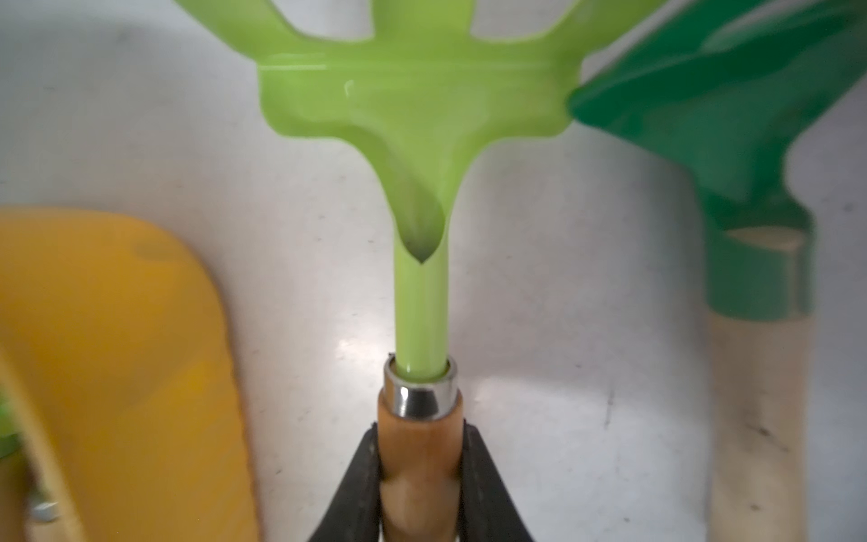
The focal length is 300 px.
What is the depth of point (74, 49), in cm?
11.5
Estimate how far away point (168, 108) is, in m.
0.11
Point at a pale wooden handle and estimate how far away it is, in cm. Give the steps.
Location: (420, 446)
Edges: (382, 467), (459, 467)
Span in the image = 459 − 382 = 77 px
Real span ≈ 1.9 cm
Distance from the camera = focal length × real span ÷ span in the image = 300 × 1.9 ÷ 77 = 7.4 cm
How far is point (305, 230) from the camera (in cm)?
11.1
